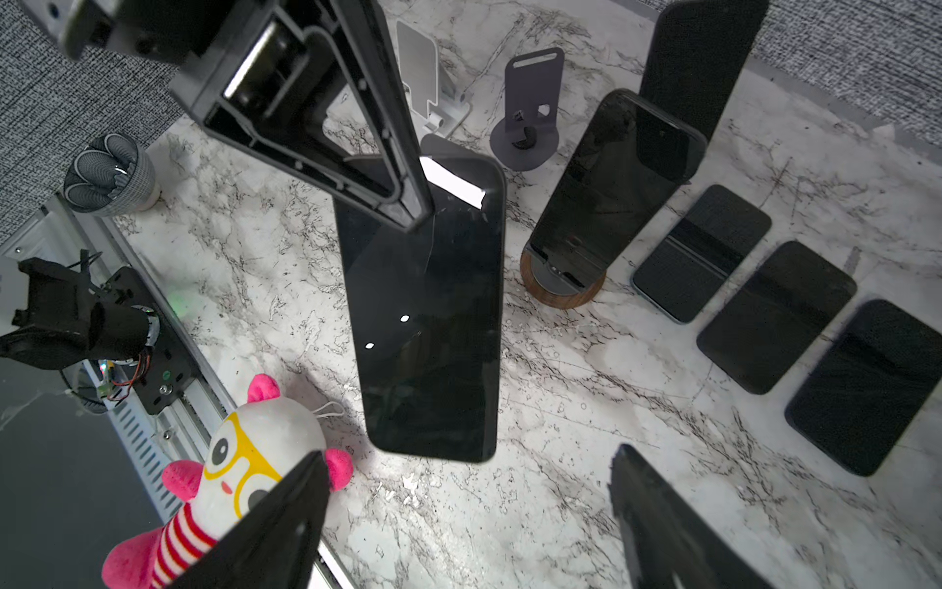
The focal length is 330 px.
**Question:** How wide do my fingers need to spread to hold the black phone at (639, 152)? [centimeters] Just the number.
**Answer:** 7.0

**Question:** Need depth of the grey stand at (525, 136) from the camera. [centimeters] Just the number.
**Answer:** 37.7

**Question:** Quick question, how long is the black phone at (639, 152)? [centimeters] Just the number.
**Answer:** 14.9

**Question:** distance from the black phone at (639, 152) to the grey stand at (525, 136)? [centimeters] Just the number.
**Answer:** 18.4

